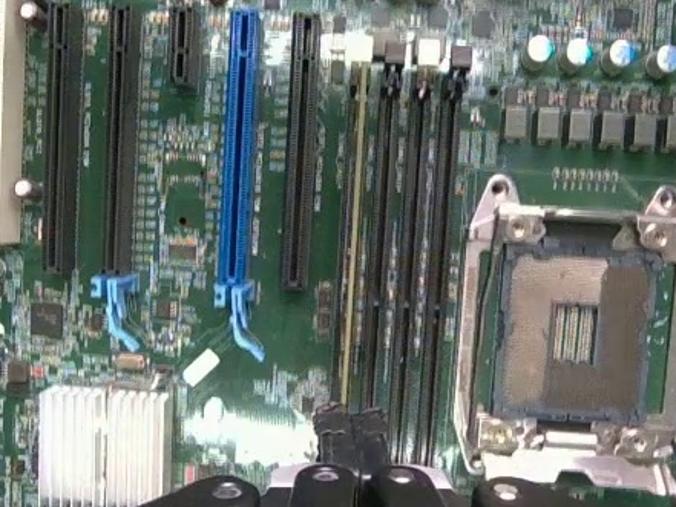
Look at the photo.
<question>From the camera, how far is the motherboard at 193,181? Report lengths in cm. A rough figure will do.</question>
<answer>about 21 cm</answer>
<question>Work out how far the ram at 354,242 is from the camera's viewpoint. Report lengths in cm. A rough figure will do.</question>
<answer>about 20 cm</answer>
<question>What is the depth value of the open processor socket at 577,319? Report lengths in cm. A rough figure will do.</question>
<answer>about 21 cm</answer>
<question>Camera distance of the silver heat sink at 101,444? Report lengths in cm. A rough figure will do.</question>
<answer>about 20 cm</answer>
